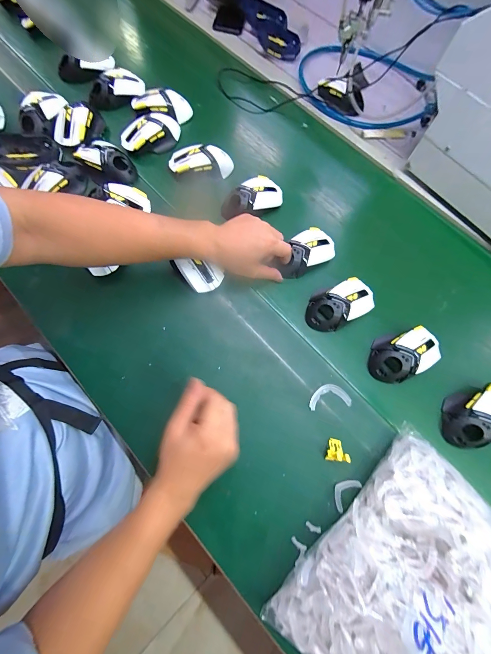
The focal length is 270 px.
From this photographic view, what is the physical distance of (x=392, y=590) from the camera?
11.39 inches

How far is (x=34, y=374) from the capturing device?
1.288 feet

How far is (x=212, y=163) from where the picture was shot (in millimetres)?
518

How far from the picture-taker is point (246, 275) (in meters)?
0.426

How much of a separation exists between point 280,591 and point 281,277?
42.6 cm

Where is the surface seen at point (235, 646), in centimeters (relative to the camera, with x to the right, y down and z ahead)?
(-3.2, 99.1, 84.2)

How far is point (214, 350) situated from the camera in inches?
17.01

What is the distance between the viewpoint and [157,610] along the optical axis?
813 mm

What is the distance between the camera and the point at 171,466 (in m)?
0.312

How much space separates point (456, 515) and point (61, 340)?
1.900 feet

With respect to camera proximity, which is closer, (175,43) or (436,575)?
(436,575)

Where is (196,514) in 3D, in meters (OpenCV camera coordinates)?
(-0.066, 0.252, 0.363)

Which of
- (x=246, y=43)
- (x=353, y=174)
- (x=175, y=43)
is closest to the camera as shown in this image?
(x=353, y=174)

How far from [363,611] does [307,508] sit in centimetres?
10.7

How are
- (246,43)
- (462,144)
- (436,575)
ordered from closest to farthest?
(436,575) < (462,144) < (246,43)

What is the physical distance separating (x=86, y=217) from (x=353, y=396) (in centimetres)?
43.9

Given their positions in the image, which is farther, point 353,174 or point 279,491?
point 353,174

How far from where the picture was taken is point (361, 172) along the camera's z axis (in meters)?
0.567

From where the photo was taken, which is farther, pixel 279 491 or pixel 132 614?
pixel 132 614

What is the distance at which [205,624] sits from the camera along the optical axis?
0.863m

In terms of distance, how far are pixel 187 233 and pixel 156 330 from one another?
0.162m

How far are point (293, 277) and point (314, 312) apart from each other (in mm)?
75

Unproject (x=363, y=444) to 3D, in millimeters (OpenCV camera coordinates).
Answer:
(173, 172, 397)
